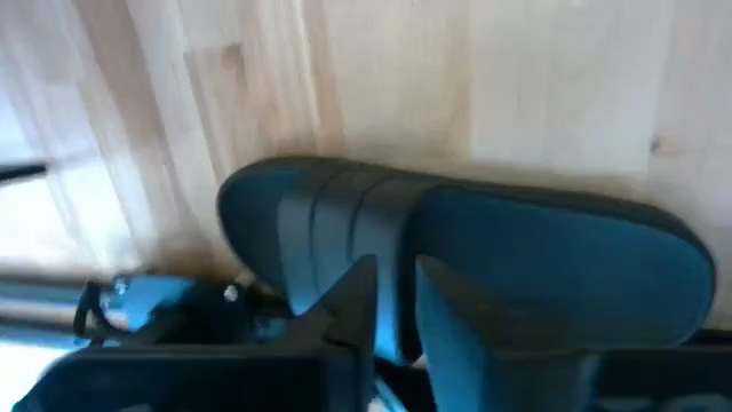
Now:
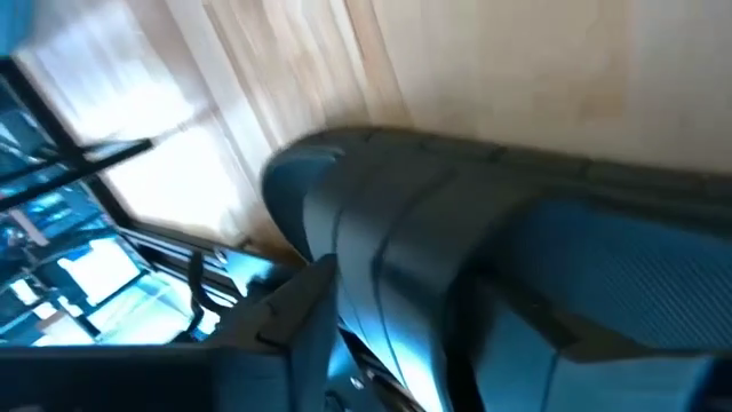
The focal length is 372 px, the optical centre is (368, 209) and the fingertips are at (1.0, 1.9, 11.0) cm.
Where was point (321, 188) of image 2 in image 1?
[295, 190]
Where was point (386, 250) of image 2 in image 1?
[356, 221]
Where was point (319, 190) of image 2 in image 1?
[294, 192]
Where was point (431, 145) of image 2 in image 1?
[365, 168]
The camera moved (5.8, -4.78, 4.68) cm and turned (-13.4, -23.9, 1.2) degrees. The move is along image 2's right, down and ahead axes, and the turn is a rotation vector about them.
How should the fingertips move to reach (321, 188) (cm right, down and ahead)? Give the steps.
In image 1: (295, 190)
Lens distortion: small
Without the rotation = (295, 190) rotated by (13.4, 23.9, -1.2) degrees = (452, 98)
Parallax in x = 452 - 321 = 131 px
Pixels from centre = 452 - 368 = 84 px
Depth = (focal length × move right - pixels from centre × move ahead) / parallax = (372 × 5.8 - 84 × 4.68) / 131 = (2157.6 - 393.12) / 131 = 1764.48 / 131 = 13.5 cm
Right of the camera = (x - centre x) × depth / focal length = (321 - 368) × 13.5 / 372 = -1.7 cm
Down from the camera = (y - centre y) × depth / focal length = (188 - 209) × 13.5 / 372 = -0.8 cm
From the fingertips = (right, down, depth) - fingertips = (-1.7, -0.8, 13.5) - (1.0, 1.9, 11.0) = (-2.7, -2.7, 2.5) cm
Between the fingers? no
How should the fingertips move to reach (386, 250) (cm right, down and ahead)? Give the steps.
In image 1: (356, 221)
Lens distortion: small
Without the rotation = (356, 221) rotated by (13.4, 23.9, -1.2) degrees = (520, 128)
Parallax in x = 520 - 386 = 134 px
Pixels from centre = 520 - 368 = 152 px
Depth = (focal length × move right - pixels from centre × move ahead) / parallax = (372 × 5.8 - 152 × 4.68) / 134 = (2157.6 - 711.36) / 134 = 1446.24 / 134 = 10.8 cm
Right of the camera = (x - centre x) × depth / focal length = (386 - 368) × 10.8 / 372 = 0.5 cm
Down from the camera = (y - centre y) × depth / focal length = (250 - 209) × 10.8 / 372 = 1.2 cm
From the fingertips = (right, down, depth) - fingertips = (0.5, 1.2, 10.8) - (1.0, 1.9, 11.0) = (-0.5, -0.7, -0.2) cm
Between the fingers? yes
